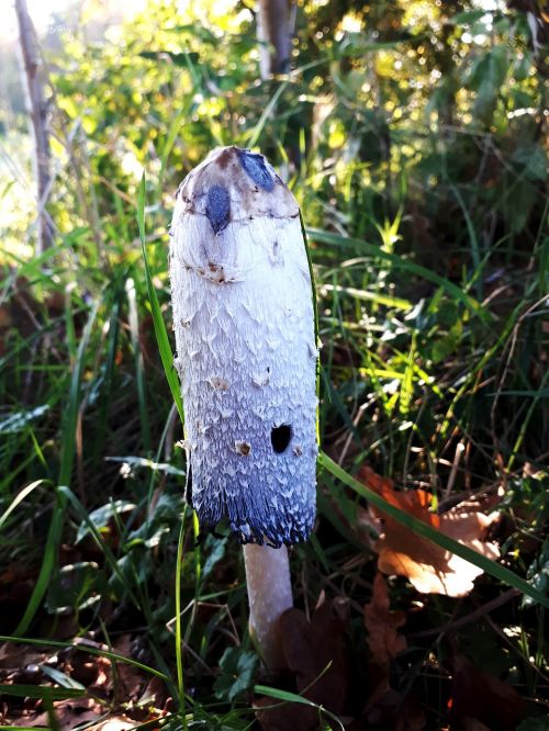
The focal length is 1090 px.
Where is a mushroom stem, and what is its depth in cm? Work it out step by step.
Location: (268, 598)
Endpoints: (266, 546), (270, 668)
Apparent size = sqrt((270 - 266)^2 + (668 - 546)^2) = 122 px
Actual size: about 4.4 cm
Depth = focal length * actual size / apparent size = 1090 * 4.4 / 122 = 39.3 cm
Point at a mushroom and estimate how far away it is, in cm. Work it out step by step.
Location: (245, 367)
Endpoints: (227, 147), (271, 665)
Apparent size = sqrt((271 - 227)^2 + (665 - 147)^2) = 520 px
Actual size: about 15.9 cm
Depth = focal length * actual size / apparent size = 1090 * 15.9 / 520 = 33.3 cm
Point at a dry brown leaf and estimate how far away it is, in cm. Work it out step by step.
Location: (422, 550)
Endpoints: (359, 478), (479, 575)
Apparent size = sqrt((479 - 359)^2 + (575 - 478)^2) = 154 px
Actual size: about 5.6 cm
Depth = focal length * actual size / apparent size = 1090 * 5.6 / 154 = 39.6 cm
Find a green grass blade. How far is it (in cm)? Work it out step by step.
Location: (157, 310)
Endpoints: (144, 173), (181, 422)
Apparent size = sqrt((181 - 144)^2 + (422 - 173)^2) = 252 px
Actual size: about 8.3 cm
Depth = focal length * actual size / apparent size = 1090 * 8.3 / 252 = 35.9 cm
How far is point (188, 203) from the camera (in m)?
0.33
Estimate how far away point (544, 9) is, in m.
0.51
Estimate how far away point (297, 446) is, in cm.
34.3
